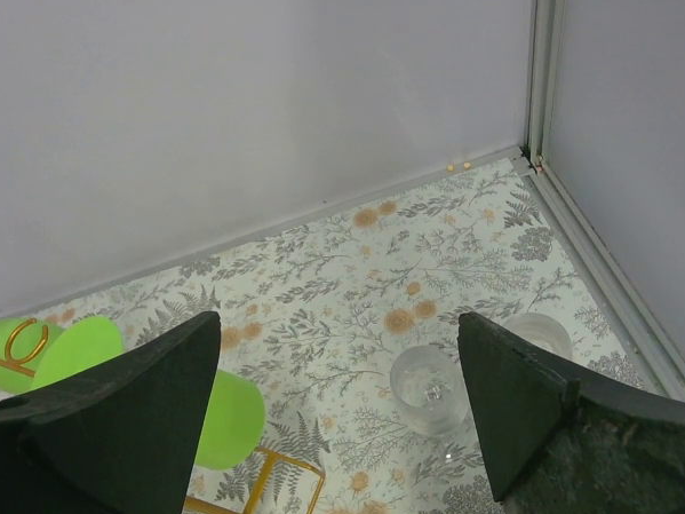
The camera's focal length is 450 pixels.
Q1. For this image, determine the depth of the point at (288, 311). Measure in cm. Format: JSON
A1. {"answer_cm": 67.9}

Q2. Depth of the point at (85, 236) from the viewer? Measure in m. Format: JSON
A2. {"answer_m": 0.753}

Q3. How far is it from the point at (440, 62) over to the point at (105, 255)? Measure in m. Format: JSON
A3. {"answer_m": 0.646}

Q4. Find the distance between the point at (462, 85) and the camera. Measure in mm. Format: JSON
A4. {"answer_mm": 661}

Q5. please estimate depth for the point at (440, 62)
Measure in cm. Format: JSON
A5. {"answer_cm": 62.5}

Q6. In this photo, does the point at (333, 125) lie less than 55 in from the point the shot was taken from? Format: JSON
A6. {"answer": true}

